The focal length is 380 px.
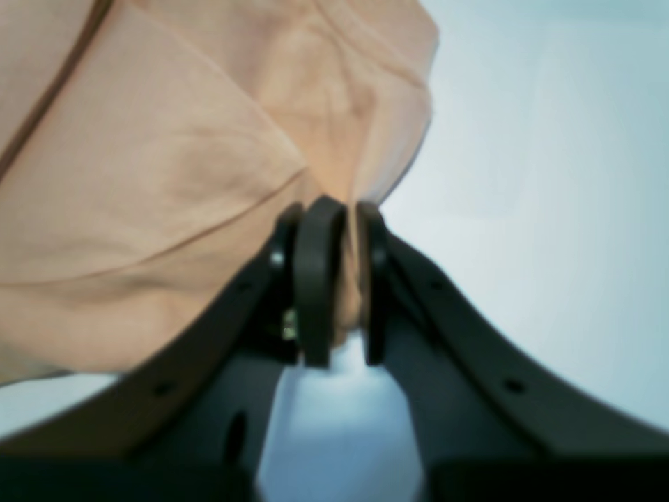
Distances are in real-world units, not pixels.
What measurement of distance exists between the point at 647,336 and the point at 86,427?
0.552 ft

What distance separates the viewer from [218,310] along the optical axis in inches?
3.12

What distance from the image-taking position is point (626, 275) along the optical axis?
13.6 cm

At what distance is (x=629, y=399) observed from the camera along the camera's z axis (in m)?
0.134

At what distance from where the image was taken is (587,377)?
5.31 inches

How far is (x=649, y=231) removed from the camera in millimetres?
136

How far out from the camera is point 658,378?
0.438 feet

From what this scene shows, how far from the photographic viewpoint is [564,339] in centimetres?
13.6

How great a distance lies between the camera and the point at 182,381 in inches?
2.42

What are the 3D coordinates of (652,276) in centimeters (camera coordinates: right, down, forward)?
(11.6, 0.9, 13.5)

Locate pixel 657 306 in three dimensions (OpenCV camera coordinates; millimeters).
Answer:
(117, 20, 135)

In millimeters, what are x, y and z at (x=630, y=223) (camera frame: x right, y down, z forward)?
(108, -10, 137)

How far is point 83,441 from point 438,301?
6.3 centimetres

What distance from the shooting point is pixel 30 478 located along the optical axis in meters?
0.040
